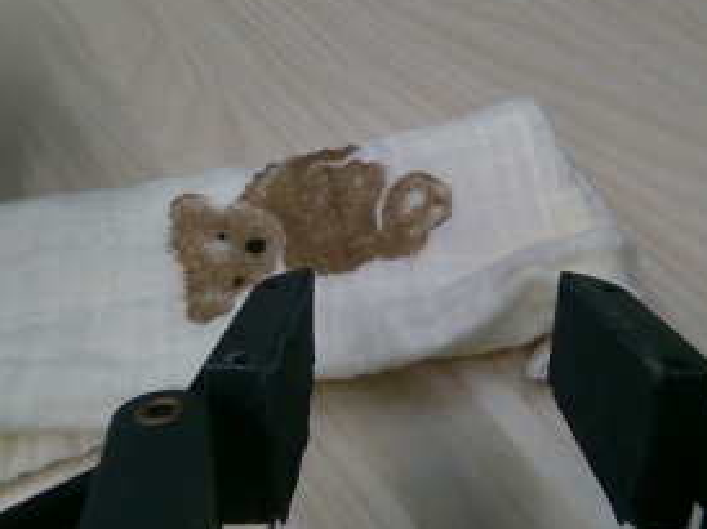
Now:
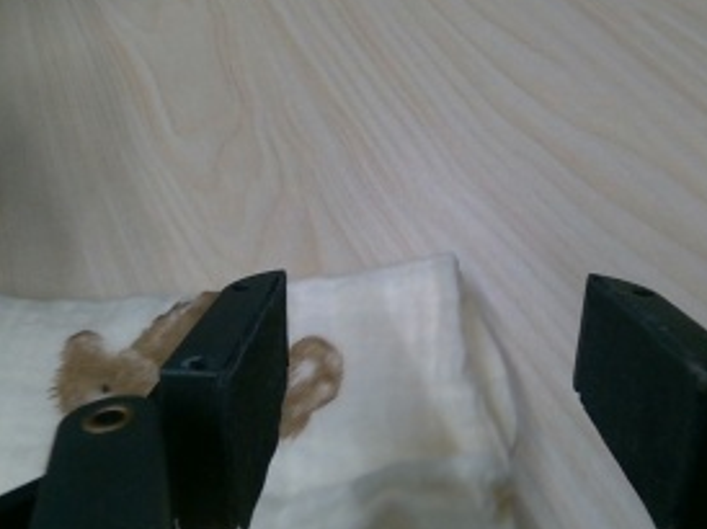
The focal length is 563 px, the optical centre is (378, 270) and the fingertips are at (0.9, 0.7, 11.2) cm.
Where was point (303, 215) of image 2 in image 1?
[224, 107]
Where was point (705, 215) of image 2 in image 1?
[582, 65]
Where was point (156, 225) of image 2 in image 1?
[82, 133]
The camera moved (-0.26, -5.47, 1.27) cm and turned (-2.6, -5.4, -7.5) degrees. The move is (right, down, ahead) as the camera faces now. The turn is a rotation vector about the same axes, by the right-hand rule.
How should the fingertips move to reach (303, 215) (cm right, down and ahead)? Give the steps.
In image 1: (224, 107)
Lens distortion: small
Corrected for the turn = (224, 107) rotated by (2.6, 5.4, 7.5) degrees = (302, 67)
Parallax in y = 67 - 215 = -148 px
Pixels from centre = 67 - 270 = -203 px
Depth = (focal length · move down - pixels from centre · move ahead) / parallax = (563 · (-5.47) - (-203) · 1.27) / (-148) = (-3079.61 - (-257.81)) / (-148) = -2821.8 / (-148) = 19.1 cm
Right of the camera = (x - centre x) · depth / focal length = (303 - 378) · 19.1 / 563 = -2.5 cm
Down from the camera = (y - centre y) · depth / focal length = (215 - 270) · 19.1 / 563 = -1.9 cm
Offset = (right, down, depth) - fingertips = (-2.5, -1.9, 19.1) - (0.9, 0.7, 11.2) = (-3.4, -2.6, 7.9) cm
Between the fingers? no
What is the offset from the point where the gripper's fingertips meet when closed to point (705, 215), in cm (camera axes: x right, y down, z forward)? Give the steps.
In image 1: (582, 65)
Lens distortion: small
Corrected for the turn = (582, 65) rotated by (2.6, 5.4, 7.5) degrees = (677, 60)
Parallax in y = 60 - 215 = -155 px
Pixels from centre = 60 - 270 = -210 px
Depth = (focal length · move down - pixels from centre · move ahead) / parallax = (563 · (-5.47) - (-210) · 1.27) / (-155) = (-3079.61 - (-266.7)) / (-155) = -2812.91 / (-155) = 18.1 cm
Right of the camera = (x - centre x) · depth / focal length = (705 - 378) · 18.1 / 563 = 10.5 cm
Down from the camera = (y - centre y) · depth / focal length = (215 - 270) · 18.1 / 563 = -1.8 cm
Offset = (right, down, depth) - fingertips = (10.5, -1.8, 18.1) - (0.9, 0.7, 11.2) = (9.6, -2.5, 6.9) cm
Between the fingers? no
